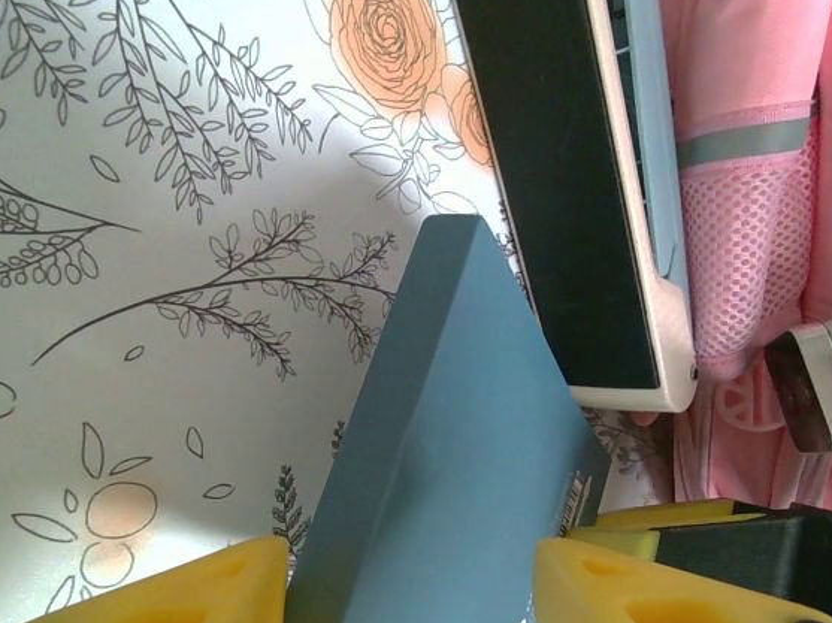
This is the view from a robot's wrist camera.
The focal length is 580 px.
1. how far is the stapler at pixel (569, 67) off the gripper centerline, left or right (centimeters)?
4cm right.
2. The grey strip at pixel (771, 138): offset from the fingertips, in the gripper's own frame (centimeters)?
Move the gripper 12cm right, 5cm up and 13cm forward.
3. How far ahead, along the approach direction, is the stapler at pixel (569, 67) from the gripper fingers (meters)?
About 0.10m, forward only.
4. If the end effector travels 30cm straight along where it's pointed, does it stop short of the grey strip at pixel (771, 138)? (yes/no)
No.
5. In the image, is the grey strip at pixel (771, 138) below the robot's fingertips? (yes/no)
No.
